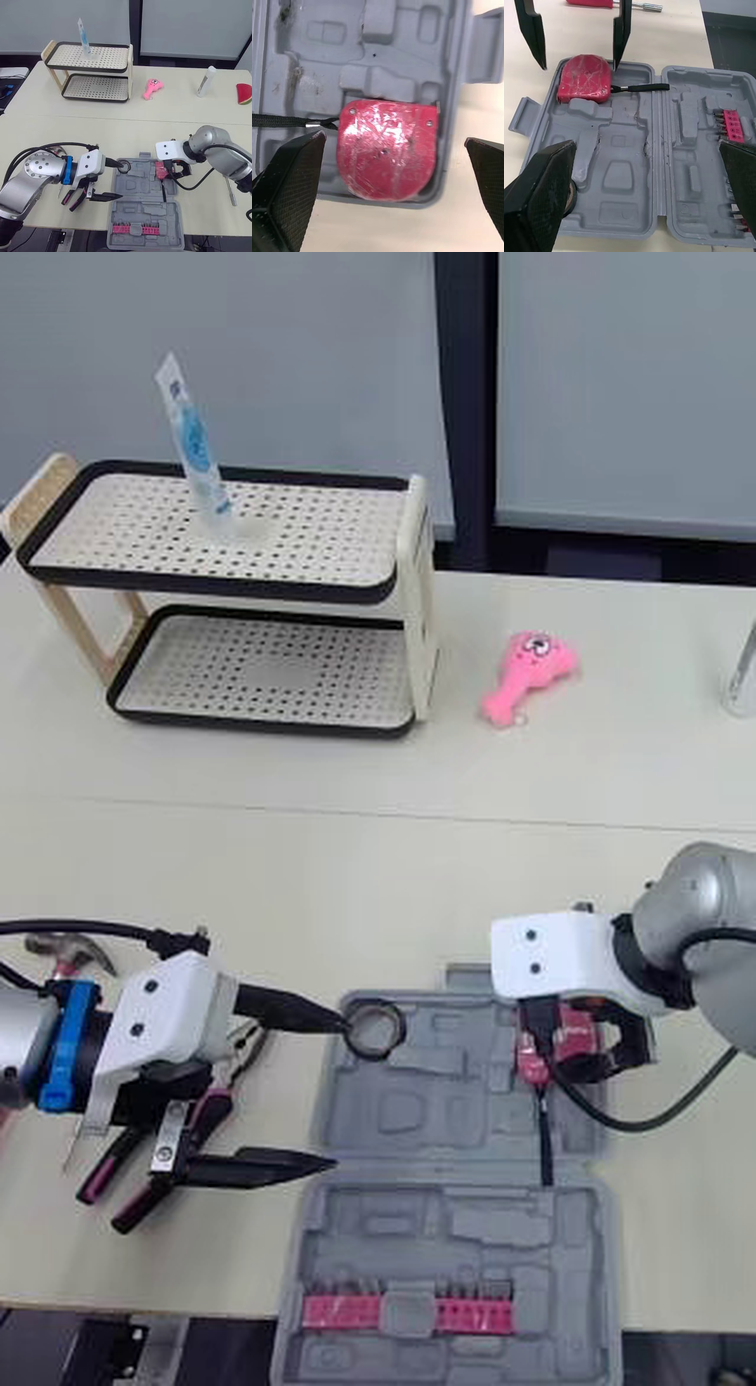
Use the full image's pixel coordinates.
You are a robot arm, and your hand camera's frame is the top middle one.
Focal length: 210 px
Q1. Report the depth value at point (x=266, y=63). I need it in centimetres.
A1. Approx. 12.1 centimetres.

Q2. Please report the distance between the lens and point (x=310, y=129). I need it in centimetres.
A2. Approx. 13.3 centimetres.

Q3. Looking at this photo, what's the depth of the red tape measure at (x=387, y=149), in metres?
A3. Approx. 0.115 metres.

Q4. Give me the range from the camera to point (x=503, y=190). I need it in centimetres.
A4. Approx. 7.2 centimetres.

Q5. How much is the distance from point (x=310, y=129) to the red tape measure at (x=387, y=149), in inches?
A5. Approx. 2.1 inches.

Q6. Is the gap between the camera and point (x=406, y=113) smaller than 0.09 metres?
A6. No.

